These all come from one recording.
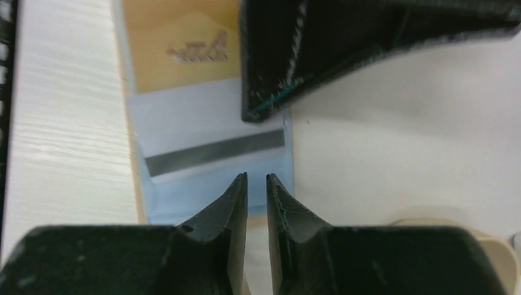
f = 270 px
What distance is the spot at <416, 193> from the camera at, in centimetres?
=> ~21.3 cm.
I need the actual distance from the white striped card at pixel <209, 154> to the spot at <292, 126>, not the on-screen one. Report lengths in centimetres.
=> ~5.9 cm.
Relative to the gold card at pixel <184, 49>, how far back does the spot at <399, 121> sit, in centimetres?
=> ~5.0 cm.
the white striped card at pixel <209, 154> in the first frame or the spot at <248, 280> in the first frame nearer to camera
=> The white striped card at pixel <209, 154> in the first frame.
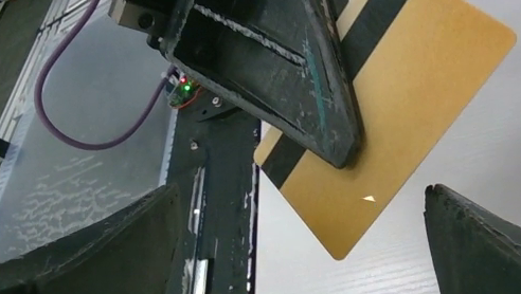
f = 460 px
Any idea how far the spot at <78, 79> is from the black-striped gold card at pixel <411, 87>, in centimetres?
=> ~72.6 cm.
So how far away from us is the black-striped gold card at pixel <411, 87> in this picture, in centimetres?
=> ~12.7 cm.
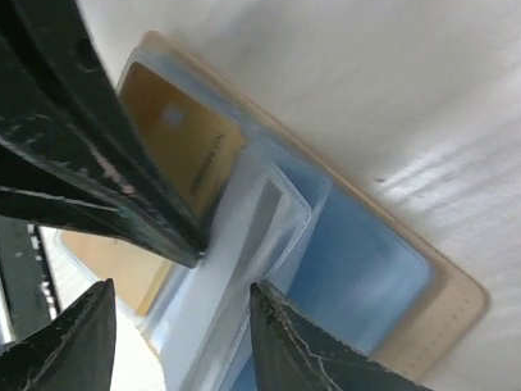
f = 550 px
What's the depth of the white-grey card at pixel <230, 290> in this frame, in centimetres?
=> ~17.9 cm.
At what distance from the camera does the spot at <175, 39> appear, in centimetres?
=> ~22.0 cm.
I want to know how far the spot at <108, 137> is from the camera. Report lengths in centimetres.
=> ~15.7 cm.
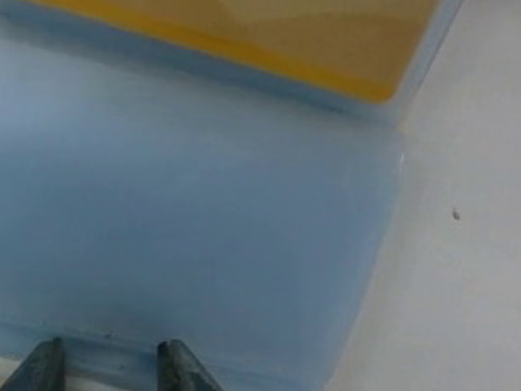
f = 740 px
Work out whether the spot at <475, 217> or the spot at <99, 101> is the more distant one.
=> The spot at <475, 217>.
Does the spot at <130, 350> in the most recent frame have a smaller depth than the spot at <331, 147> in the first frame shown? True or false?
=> True.
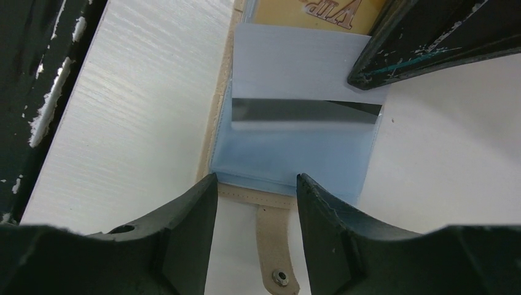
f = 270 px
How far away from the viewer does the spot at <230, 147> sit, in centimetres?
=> ~14.6 cm.
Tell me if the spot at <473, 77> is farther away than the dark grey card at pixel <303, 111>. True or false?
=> True.
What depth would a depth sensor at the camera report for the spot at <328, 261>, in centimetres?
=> ~7.9 cm.
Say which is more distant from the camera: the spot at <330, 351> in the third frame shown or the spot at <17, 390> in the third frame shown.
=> The spot at <330, 351> in the third frame shown.
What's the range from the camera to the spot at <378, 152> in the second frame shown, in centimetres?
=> ~13.4 cm.
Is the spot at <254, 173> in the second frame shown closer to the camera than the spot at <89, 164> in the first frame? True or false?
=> False.
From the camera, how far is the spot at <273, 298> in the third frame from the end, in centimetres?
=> ~12.7 cm.
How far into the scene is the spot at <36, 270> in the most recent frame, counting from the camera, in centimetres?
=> ~3.2 cm.
